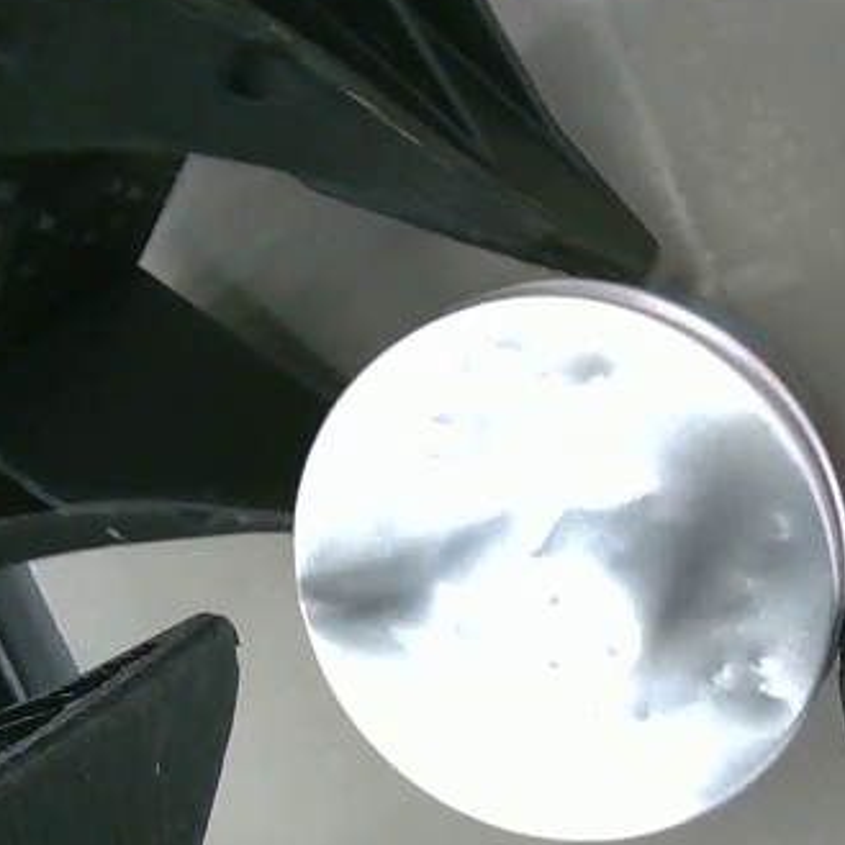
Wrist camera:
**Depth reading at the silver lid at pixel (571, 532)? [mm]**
143

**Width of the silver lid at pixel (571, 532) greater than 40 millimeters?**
yes

